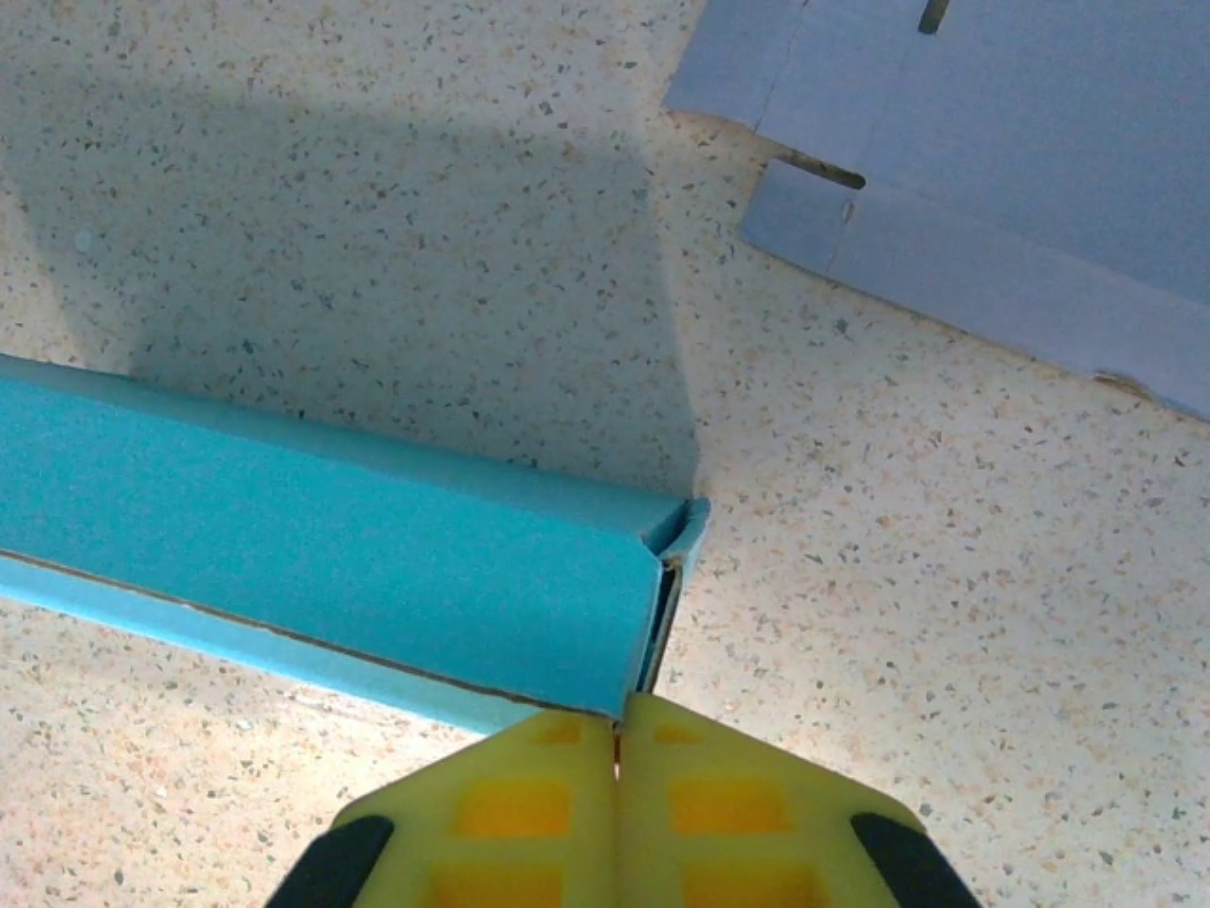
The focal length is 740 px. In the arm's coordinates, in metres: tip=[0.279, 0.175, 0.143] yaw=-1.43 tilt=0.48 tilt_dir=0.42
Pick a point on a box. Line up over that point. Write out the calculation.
Box: pixel (450, 587)
Spot straight below the gripper: (680, 577)
Offset right in the picture ~ -0.021 m
Offset up in the picture ~ 0.019 m
Picture right, in the arm's axes = (cos(yaw), sin(yaw)) = (cos(-1.43), sin(-1.43)) = (0.140, -0.990)
Picture up, in the arm's axes = (-sin(yaw), cos(yaw)) = (0.990, 0.140)
Move = offset right * picture right + offset up * picture up = -0.021 * (0.140, -0.990) + 0.019 * (0.990, 0.140) = (0.016, 0.023) m
Goal = tip + move = (0.279, 0.175) + (0.016, 0.023) = (0.295, 0.198) m
Length of the move = sqrt(0.016**2 + 0.023**2) = 0.028 m
Lined up to begin with (within 0.02 m)? 0.028 >= 0.02, so no
